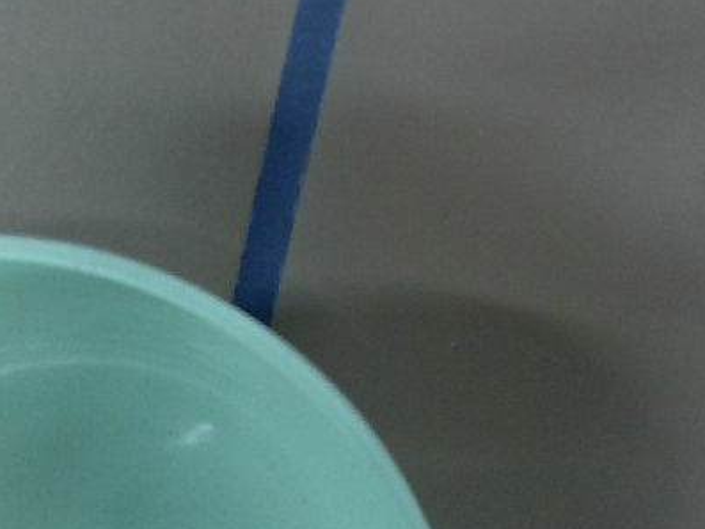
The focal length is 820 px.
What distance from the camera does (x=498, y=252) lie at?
6.94 inches

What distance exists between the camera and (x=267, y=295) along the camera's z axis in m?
0.179

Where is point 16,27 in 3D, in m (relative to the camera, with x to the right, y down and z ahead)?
(-0.071, -0.050, 0.180)

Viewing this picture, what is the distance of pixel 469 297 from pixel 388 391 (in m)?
0.027

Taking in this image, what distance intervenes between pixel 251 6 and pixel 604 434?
0.120 meters

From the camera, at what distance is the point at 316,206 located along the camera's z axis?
178 mm

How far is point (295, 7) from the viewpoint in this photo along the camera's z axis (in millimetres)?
177

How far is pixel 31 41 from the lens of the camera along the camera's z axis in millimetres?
180

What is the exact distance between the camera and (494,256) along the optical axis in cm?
17.6

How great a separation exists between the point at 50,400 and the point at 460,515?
0.303ft

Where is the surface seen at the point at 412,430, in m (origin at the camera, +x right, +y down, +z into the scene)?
(0.013, 0.037, 0.180)

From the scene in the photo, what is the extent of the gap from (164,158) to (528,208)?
0.078 meters

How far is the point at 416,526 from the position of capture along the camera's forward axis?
0.154m

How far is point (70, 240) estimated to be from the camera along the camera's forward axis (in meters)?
0.182

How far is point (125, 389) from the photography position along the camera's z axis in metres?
0.173

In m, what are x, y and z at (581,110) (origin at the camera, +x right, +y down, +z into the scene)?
(0.048, -0.032, 0.174)

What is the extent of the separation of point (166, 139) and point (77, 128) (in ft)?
0.063

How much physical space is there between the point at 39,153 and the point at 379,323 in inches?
3.22
